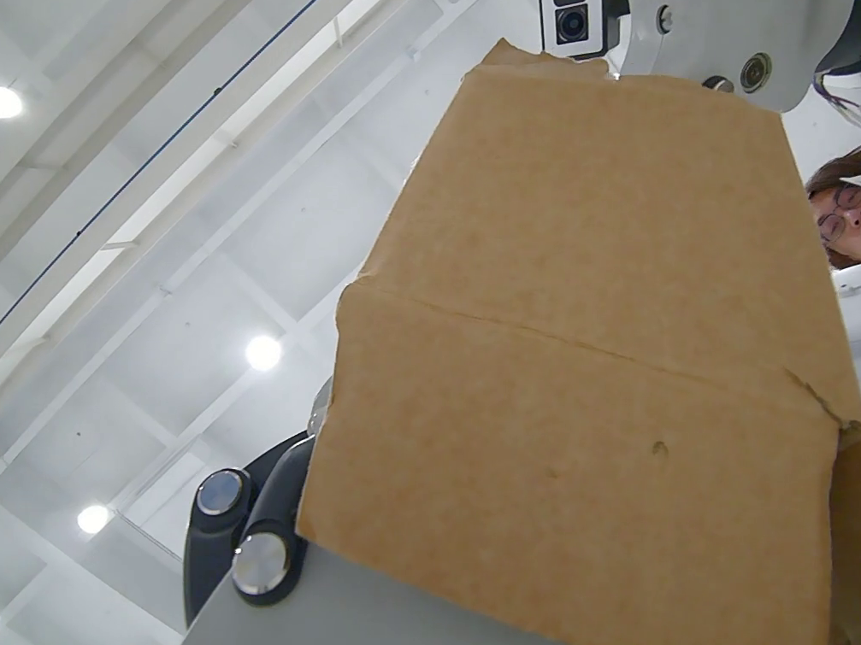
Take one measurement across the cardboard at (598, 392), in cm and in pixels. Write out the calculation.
Actual span ≈ 8.0 cm
Edges: (339, 344), (839, 438)
Apparent span = √((839 - 339)² + (438 - 344)²) = 509 px
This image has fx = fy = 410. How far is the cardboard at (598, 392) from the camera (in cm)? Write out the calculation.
Depth = focal length × actual span / apparent span = 410 × 8.0 / 509 = 6.4 cm
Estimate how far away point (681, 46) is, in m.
0.12
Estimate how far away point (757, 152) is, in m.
0.08
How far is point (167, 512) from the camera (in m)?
3.77
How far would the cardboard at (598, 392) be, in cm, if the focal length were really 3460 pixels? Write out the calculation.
Depth = focal length × actual span / apparent span = 3460 × 8.0 / 509 = 54.4 cm
